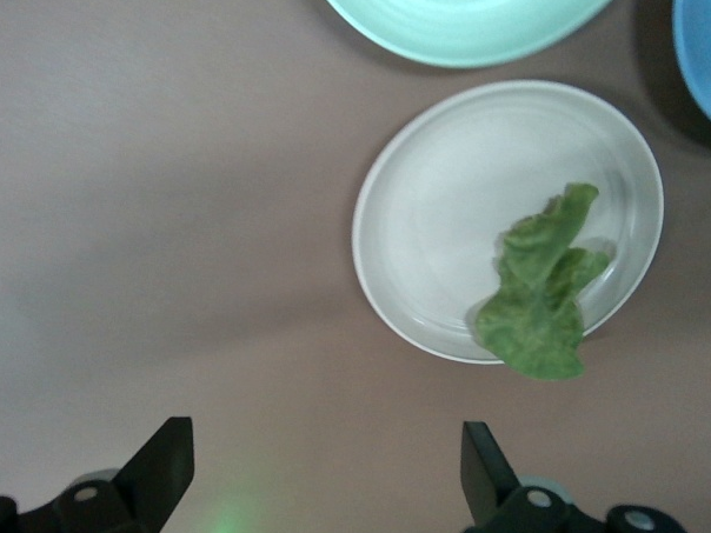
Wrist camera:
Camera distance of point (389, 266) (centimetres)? approx. 33.1 cm
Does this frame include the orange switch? no
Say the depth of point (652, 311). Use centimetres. approx. 34.7 cm
